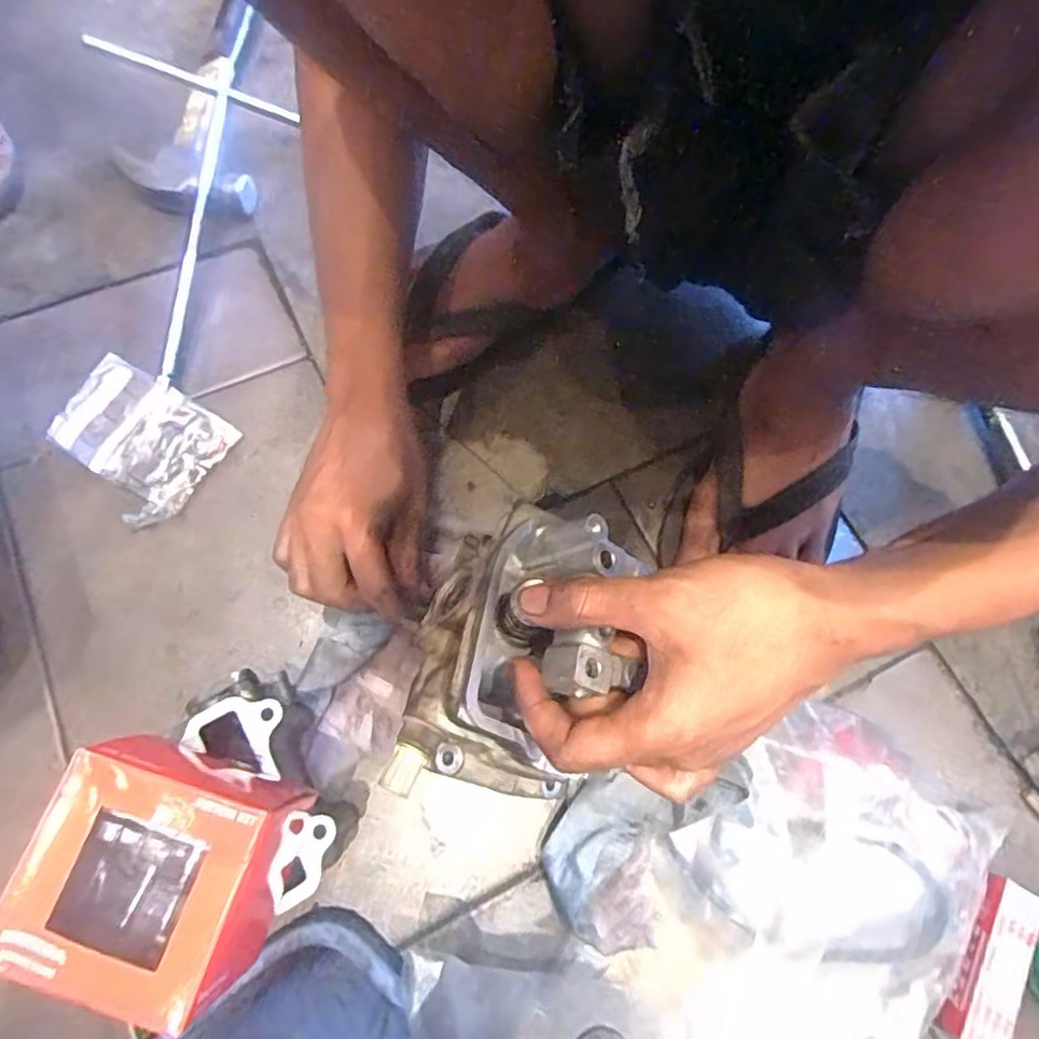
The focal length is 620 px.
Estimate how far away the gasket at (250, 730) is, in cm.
30.8
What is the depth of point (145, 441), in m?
0.435
